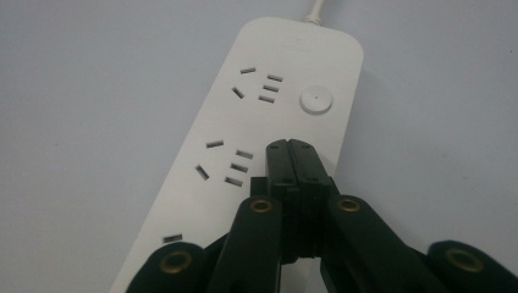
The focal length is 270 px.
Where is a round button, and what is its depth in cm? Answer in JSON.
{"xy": [315, 101], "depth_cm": 12.1}
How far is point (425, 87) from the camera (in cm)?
15.9
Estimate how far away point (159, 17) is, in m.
0.197
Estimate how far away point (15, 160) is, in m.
0.155
